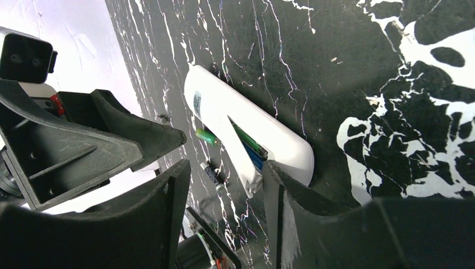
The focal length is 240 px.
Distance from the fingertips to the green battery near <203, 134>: 0.120 m.
